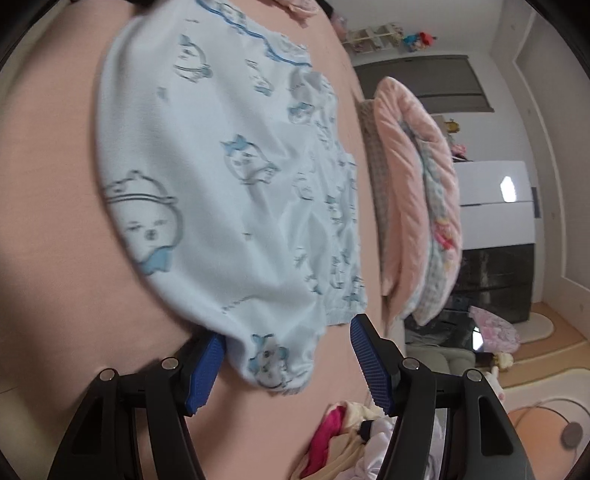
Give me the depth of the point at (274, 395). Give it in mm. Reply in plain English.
Looking through the camera, the point at (274, 395) is about 148 mm away.
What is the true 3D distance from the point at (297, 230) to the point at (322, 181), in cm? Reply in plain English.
As the crow flies, the point at (297, 230) to the point at (322, 181) is 10.7 cm.
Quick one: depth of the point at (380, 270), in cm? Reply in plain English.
The distance from the camera to the point at (380, 270) is 76.7 cm.
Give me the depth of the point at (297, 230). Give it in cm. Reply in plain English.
The z-distance from the camera to the point at (297, 230) is 17.5 cm.
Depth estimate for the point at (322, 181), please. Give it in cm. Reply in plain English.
The distance between the lens and the point at (322, 181) is 25.9 cm.
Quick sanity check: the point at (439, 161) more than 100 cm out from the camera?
no
